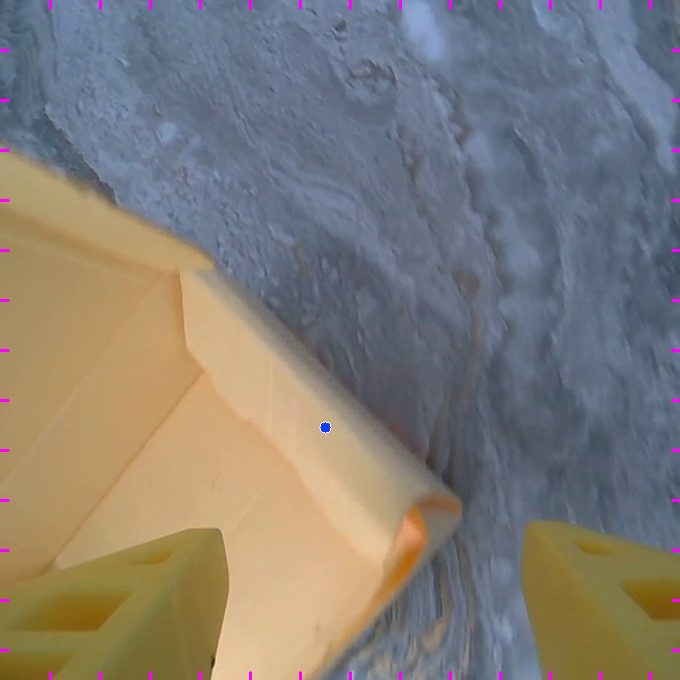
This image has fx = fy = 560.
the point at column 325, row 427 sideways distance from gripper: left 1 centimeter
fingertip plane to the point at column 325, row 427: 4 centimeters
